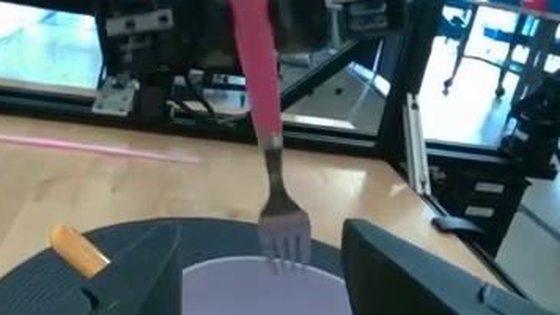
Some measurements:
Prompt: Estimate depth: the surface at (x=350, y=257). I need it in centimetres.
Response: Maybe 10.4 centimetres.

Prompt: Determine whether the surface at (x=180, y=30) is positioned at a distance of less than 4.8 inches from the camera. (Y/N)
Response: N

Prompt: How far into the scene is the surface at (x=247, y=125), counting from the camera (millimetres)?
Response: The depth is 739 millimetres.

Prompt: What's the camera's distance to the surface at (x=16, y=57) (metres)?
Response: Maybe 3.107 metres.

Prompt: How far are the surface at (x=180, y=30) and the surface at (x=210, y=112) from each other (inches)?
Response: Approximately 18.5 inches.

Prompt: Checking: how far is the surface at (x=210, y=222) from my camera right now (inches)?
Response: 19.9 inches, roughly.

